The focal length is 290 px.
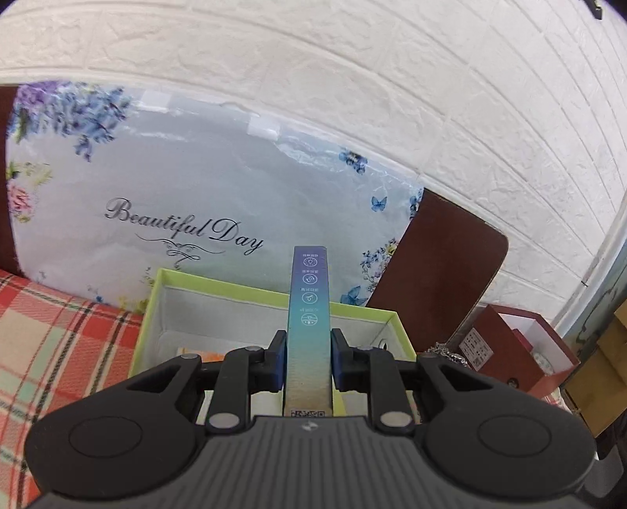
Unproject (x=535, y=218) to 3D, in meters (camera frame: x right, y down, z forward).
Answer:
(0.394, -0.081, 0.390)

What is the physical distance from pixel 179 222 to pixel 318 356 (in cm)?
21.9

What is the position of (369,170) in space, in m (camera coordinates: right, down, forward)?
(0.061, -0.095, 0.281)

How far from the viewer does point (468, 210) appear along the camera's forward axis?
1.164ft

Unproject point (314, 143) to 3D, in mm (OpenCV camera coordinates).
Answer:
(5, -115, 259)

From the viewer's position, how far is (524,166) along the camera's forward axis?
330 millimetres

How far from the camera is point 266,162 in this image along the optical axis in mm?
257

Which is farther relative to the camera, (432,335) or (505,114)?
(432,335)

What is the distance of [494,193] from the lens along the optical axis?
348mm

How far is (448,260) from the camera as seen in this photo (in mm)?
367

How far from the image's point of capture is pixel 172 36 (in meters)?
0.188

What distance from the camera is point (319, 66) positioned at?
234 mm

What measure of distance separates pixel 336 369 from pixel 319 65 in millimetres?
265

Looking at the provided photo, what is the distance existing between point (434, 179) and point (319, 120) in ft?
0.524

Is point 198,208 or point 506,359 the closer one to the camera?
point 198,208

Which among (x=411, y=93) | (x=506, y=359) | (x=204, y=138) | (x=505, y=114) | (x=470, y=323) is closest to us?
(x=204, y=138)

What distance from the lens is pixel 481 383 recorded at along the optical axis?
72mm

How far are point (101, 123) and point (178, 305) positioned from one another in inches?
8.04

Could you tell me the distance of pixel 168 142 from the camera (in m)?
0.226

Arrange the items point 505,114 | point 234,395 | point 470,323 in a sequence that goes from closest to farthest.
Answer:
point 234,395
point 505,114
point 470,323

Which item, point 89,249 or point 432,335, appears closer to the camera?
point 89,249

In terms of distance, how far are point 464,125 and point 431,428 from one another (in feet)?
1.150

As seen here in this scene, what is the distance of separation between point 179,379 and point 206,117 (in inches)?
8.98
